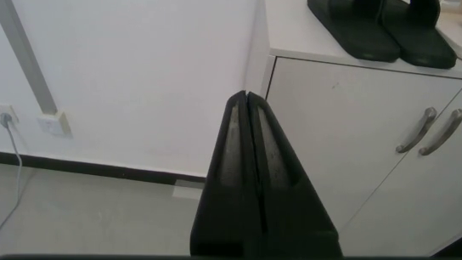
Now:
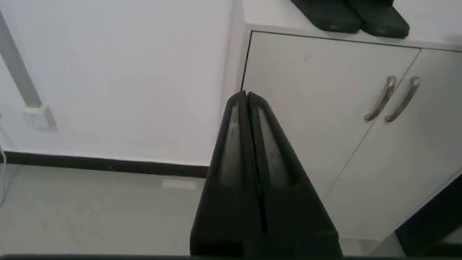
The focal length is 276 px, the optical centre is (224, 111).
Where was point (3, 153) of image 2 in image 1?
[19, 156]
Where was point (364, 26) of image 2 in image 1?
[404, 55]
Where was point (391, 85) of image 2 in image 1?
[431, 117]
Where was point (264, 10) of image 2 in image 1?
[290, 33]
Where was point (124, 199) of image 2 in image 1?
[135, 208]
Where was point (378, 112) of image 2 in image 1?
[413, 144]
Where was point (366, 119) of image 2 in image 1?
[398, 151]
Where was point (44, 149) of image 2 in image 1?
[59, 154]
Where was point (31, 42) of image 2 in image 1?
[49, 50]
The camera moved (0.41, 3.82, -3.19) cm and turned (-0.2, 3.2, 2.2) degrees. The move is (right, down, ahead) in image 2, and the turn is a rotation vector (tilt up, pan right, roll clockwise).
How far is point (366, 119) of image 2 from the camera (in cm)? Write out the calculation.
Same point in image 1: (398, 151)
Lens distortion: small
Corrected for the turn = (398, 151) rotated by (0.2, -3.2, -2.2) degrees = (378, 143)
Parallax in y = 143 - 119 = 24 px
Pixels from centre = 143 - 111 = 32 px
Depth = (focal length * move down - pixels from centre * move ahead) / parallax = (276 * 3.82 - 32 * (-3.19)) / 24 = (1054.32 - (-102.08)) / 24 = 1156.4 / 24 = 48.2 cm
